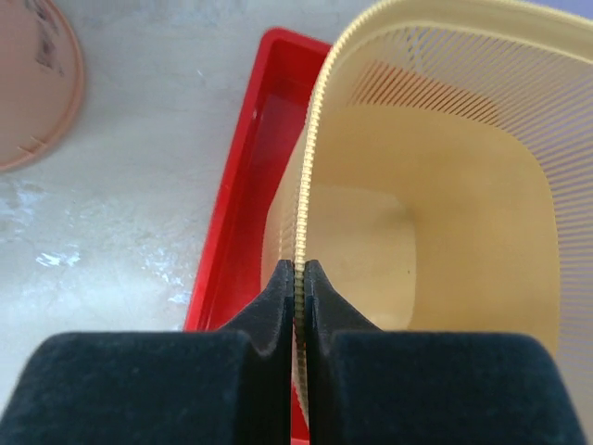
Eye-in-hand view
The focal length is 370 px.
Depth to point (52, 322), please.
413 mm

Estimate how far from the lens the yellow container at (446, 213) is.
306 mm

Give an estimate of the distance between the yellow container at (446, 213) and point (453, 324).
93 mm

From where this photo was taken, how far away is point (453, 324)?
300 mm

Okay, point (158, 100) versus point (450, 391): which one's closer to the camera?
Point (450, 391)

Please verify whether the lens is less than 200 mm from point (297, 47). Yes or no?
No

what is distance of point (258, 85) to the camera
387 mm

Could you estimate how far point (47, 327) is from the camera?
411 mm

